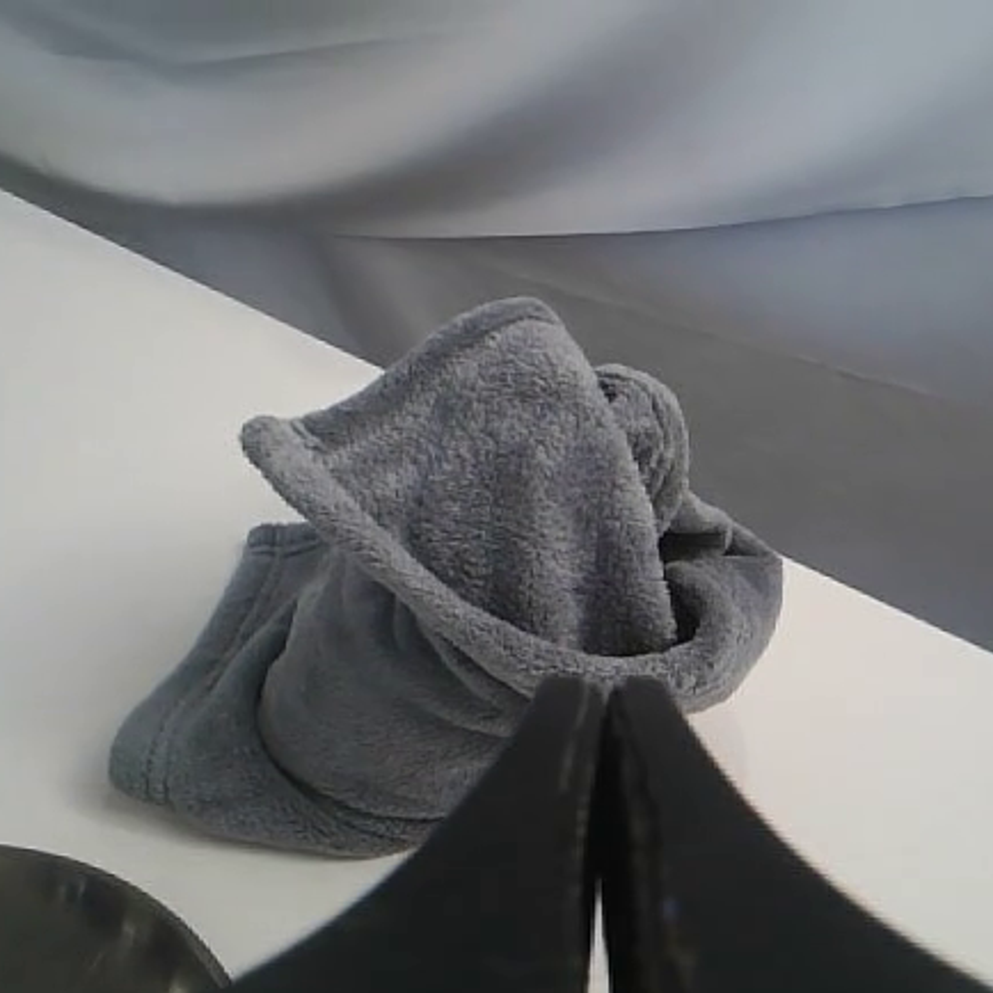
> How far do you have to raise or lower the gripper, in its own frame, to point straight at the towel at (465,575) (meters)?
The up/down move of the end effector in its own frame that lines it up with the towel at (465,575) is 0.080 m down.
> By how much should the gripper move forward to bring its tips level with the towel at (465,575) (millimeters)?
The fingertips would draw level with the towel at (465,575) after a forward move of 243 mm.
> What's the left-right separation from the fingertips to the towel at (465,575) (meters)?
The left/right displacement of the towel at (465,575) relative to the tool tip is 0.040 m left.
